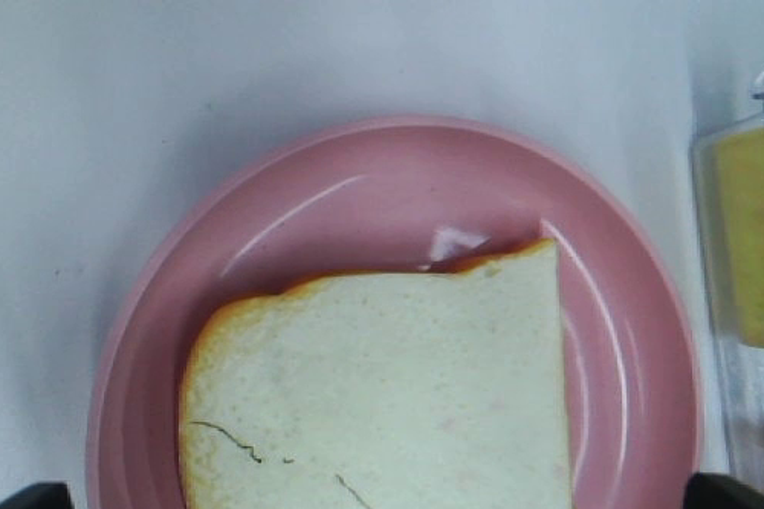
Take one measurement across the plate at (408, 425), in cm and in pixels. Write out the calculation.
Actual size ≈ 20.5 cm
Endpoints: (89, 425), (699, 425)
Apparent size = 699 − 89 = 610 px
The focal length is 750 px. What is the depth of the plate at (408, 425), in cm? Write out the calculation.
Distance from the camera = focal length × actual size / apparent size = 750 × 20.5 / 610 = 25.2 cm
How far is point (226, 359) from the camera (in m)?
0.225
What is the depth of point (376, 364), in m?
0.237
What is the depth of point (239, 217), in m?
0.228
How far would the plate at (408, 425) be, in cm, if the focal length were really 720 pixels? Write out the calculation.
Distance from the camera = focal length × actual size / apparent size = 720 × 20.5 / 610 = 24.2 cm
